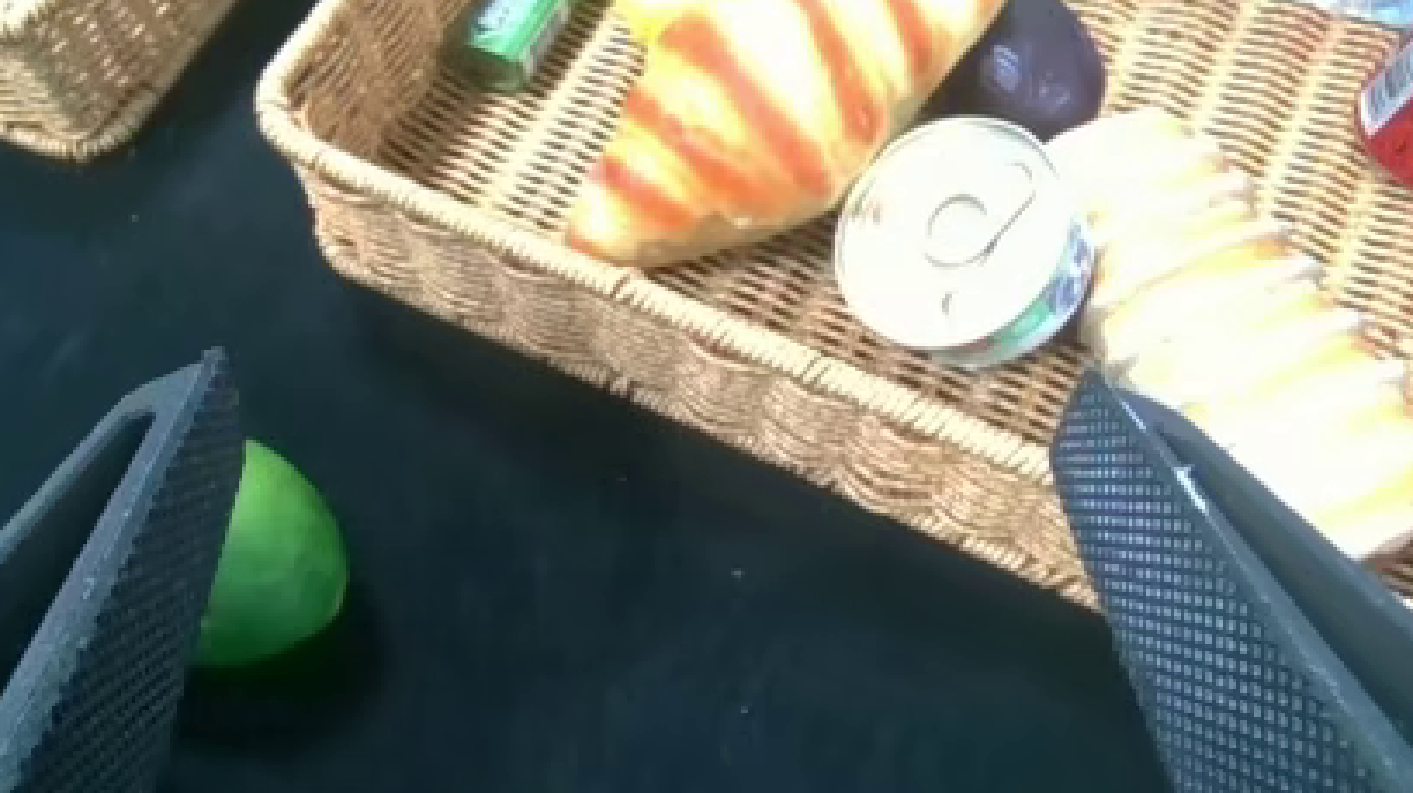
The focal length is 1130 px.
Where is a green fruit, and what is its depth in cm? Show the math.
Pixel: (282, 562)
Edge pixels: (260, 659), (306, 482)
Size in pixels = sqrt((306 - 260)^2 + (659 - 482)^2) = 183 px
Actual size: about 5.0 cm
Distance from the camera = focal length * actual size / size in pixels = 1130 * 5.0 / 183 = 30.9 cm
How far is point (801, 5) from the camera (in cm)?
31.8
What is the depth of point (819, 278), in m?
0.368
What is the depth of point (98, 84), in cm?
40.2
